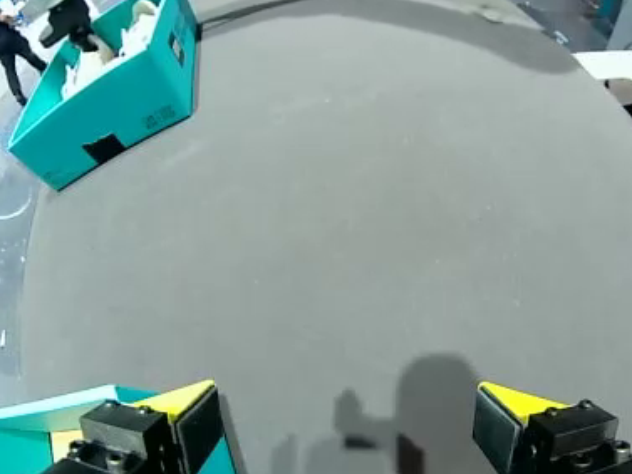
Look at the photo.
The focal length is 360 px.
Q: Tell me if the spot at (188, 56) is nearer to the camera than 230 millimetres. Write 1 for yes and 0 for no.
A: 0
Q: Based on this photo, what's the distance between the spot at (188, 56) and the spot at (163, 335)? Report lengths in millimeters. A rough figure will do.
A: It's about 469 millimetres.
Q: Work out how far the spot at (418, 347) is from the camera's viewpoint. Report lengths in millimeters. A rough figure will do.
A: About 287 millimetres.
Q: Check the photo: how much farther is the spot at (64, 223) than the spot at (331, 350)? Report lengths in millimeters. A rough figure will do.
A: My estimate is 172 millimetres.
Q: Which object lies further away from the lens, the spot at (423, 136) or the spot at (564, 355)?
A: It's the spot at (423, 136).
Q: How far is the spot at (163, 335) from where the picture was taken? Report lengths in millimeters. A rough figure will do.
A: The depth is 348 millimetres.
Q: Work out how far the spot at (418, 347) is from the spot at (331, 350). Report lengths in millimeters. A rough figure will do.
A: Roughly 77 millimetres.
